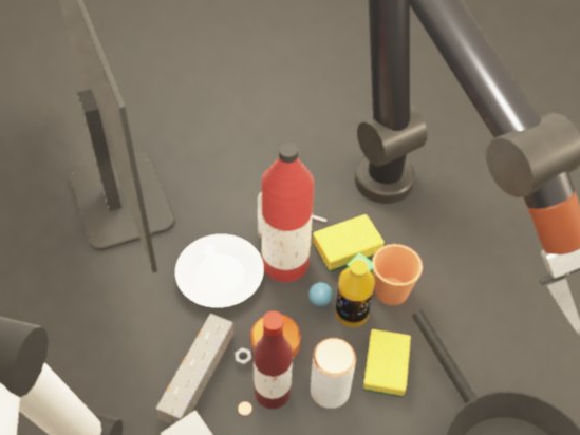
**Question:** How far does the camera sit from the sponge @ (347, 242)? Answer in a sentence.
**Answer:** The sponge @ (347, 242) has a depth from the camera of 4.7 feet.

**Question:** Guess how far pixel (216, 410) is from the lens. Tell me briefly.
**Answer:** In camera coordinates, pixel (216, 410) has a depth of 4.1 feet.

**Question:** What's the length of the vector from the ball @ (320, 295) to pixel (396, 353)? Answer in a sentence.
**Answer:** A string stretched from the ball @ (320, 295) to pixel (396, 353) would measure 0.5 feet.

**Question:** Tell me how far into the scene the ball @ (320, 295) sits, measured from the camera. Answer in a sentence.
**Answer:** By my estimate, the ball @ (320, 295) is 4.4 feet from the camera.

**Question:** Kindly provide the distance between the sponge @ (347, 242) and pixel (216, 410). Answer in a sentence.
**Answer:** A string stretched from the sponge @ (347, 242) to pixel (216, 410) would measure 1.3 feet.

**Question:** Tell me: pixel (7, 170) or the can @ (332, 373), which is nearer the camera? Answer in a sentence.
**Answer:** From the camera's viewpoint, the closer of pixel (7, 170) and the can @ (332, 373) is the can @ (332, 373).

